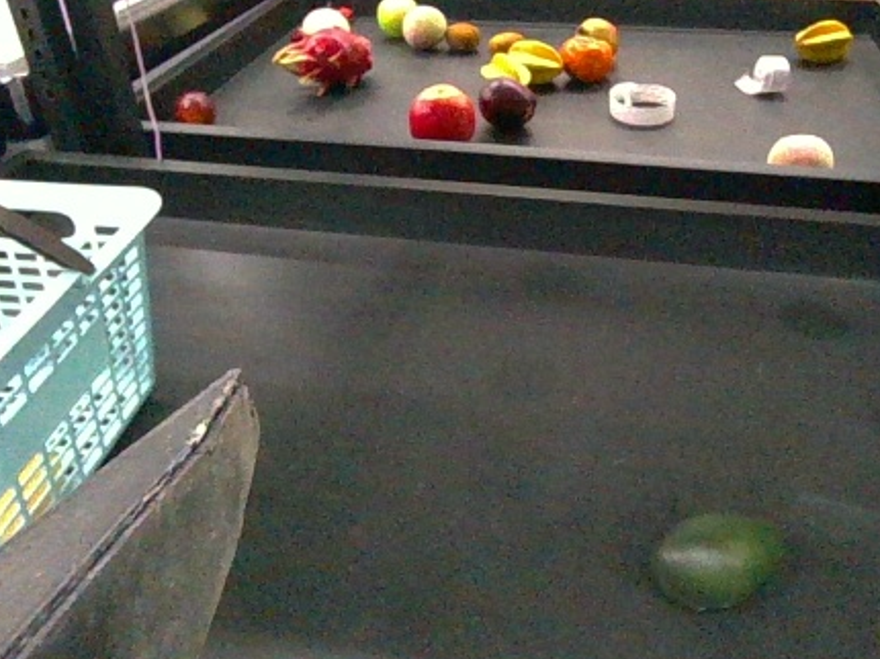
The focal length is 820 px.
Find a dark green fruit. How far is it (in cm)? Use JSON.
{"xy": [711, 565], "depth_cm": 52.9}
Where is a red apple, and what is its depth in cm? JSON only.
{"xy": [443, 115], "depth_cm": 111.6}
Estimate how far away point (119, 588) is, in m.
0.070
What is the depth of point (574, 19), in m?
1.610
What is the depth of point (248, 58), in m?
1.426
